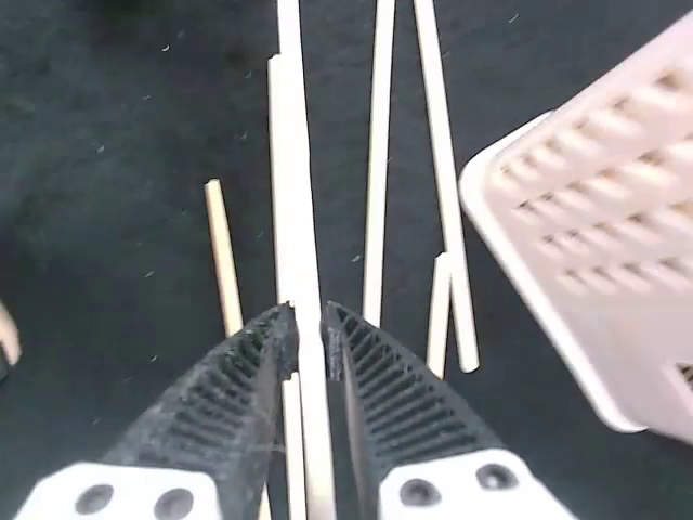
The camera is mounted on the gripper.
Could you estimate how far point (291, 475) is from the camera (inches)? 7.4 inches
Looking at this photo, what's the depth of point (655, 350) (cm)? 16.8 centimetres
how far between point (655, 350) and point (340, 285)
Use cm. 11.6 centimetres
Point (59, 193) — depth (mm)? 192 millimetres
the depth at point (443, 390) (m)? 0.096 metres
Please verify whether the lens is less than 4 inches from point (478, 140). No
